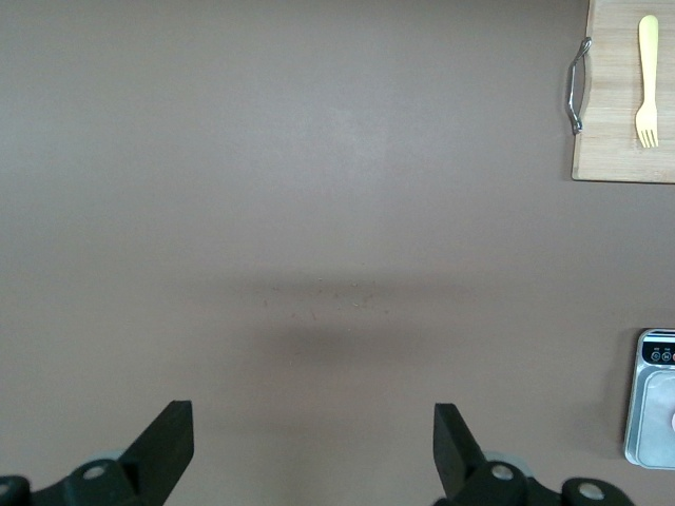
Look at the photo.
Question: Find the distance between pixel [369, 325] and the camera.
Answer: It's about 58.3 cm away.

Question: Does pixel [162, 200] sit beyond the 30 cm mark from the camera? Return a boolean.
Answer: true

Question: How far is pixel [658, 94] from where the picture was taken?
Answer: 51.9 cm.

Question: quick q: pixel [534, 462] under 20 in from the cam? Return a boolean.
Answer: false

